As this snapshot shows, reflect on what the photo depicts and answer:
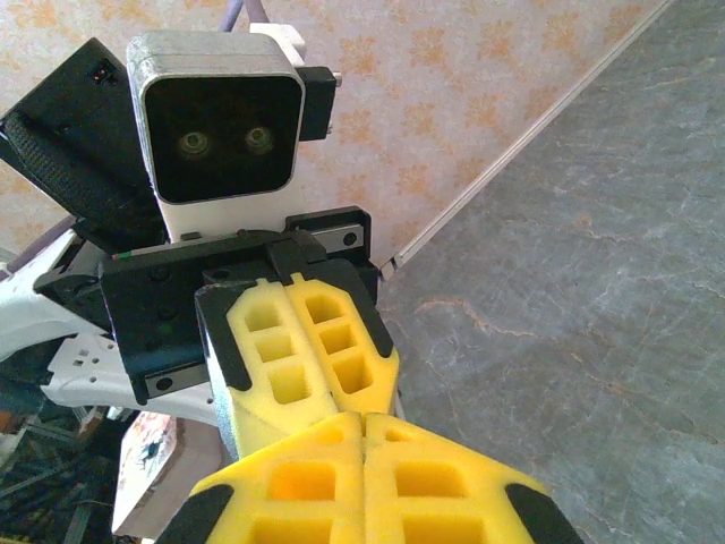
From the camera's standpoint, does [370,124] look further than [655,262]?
Yes

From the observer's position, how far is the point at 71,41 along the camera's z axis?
512 mm

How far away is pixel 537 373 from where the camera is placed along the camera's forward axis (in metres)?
0.395

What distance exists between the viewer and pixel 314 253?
0.152 meters

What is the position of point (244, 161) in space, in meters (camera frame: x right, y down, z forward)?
(-0.039, -0.034, 0.139)

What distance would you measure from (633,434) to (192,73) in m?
0.353

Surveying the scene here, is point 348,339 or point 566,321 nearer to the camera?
point 348,339

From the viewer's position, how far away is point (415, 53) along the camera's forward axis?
591 millimetres

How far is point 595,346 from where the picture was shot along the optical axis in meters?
0.368

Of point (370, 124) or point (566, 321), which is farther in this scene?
point (370, 124)

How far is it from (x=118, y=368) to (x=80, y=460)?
11.367 feet

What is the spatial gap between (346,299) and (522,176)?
0.474m

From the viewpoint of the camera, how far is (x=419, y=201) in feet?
2.328

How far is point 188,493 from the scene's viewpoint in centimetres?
69.9

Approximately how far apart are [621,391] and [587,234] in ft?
0.537

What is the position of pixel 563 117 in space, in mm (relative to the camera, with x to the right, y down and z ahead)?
(247, -190, 554)

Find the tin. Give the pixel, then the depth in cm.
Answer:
[142, 465], 72.6 cm

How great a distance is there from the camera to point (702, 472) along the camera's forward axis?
275mm
